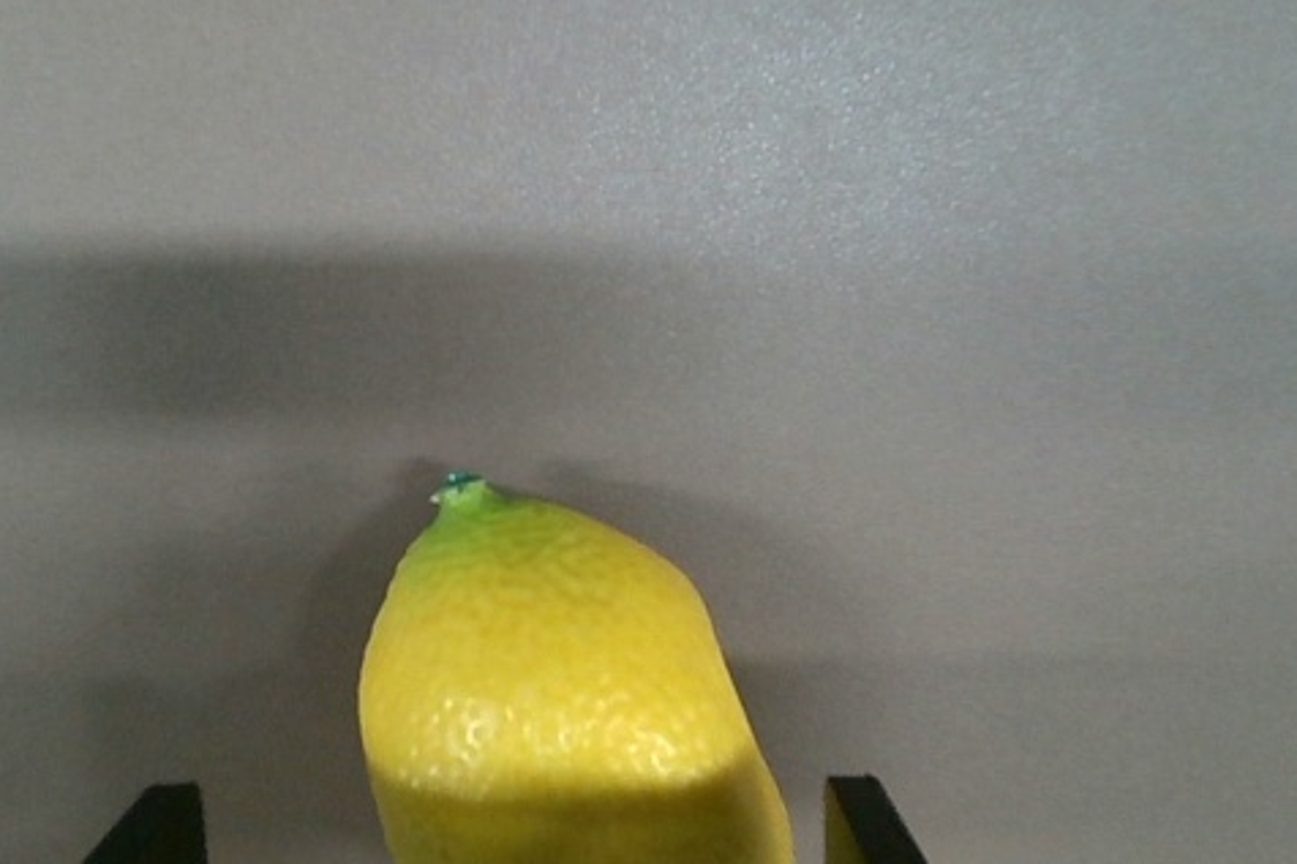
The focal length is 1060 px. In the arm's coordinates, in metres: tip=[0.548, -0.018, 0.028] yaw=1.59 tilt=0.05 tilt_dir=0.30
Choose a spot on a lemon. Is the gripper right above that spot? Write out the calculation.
Lemon: pixel (557, 710)
Going straight down, the gripper lands at: (517, 794)
Error right in the image ~ 0.007 m
Error up in the image ~ 0.023 m
Image right, in the arm's axes = (cos(yaw), sin(yaw)) = (cos(1.59), sin(1.59)) = (-0.019, 1.000)
Image up, in the arm's axes = (-sin(yaw), cos(yaw)) = (-1.000, -0.019)
Move = error right * image right + error up * image up = 0.007 * (-0.019, 1.000) + 0.023 * (-1.000, -0.019) = (-0.023, 0.007) m
Goal = tip + move = (0.548, -0.018) + (-0.023, 0.007) = (0.525, -0.011) m
Distance to move = sqrt((-0.023)**2 + 0.007**2) = 0.024 m
Lined up (within 0.02 m)? 0.024 >= 0.02, so no
